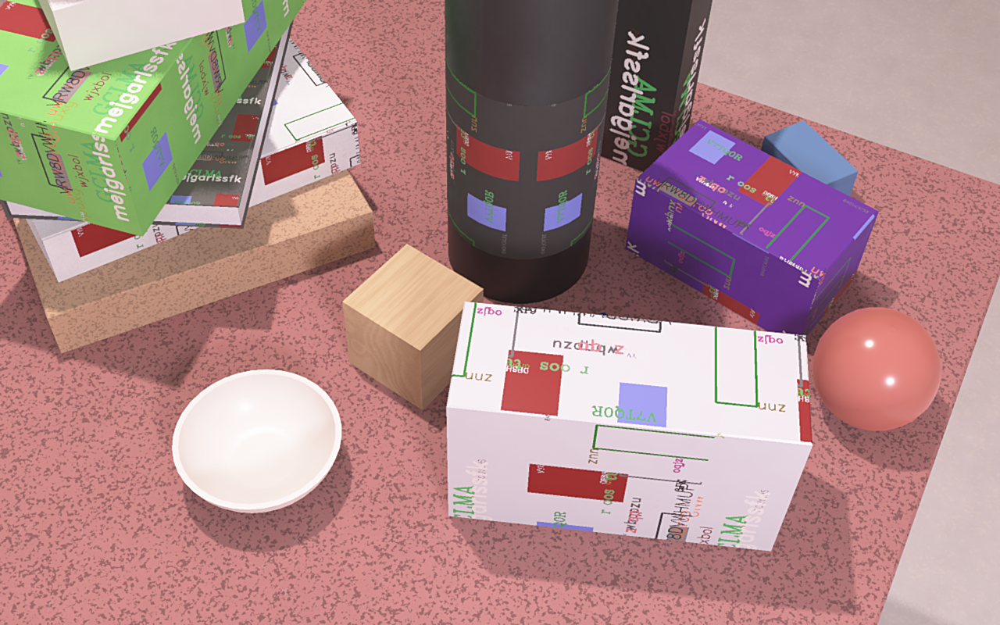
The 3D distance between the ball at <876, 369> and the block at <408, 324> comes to 24.6 cm.
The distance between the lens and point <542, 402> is 57.0 cm.
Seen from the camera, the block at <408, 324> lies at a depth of 65.6 cm.
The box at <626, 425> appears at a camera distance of 56.4 cm.
